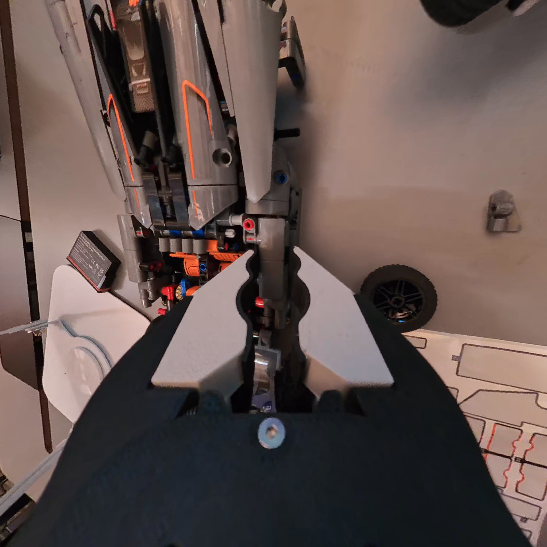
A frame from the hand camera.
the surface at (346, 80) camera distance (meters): 0.143
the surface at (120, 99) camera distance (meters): 0.104
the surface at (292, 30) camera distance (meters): 0.122
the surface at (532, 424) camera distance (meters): 0.142
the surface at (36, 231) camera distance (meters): 0.277
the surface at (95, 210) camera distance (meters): 0.238
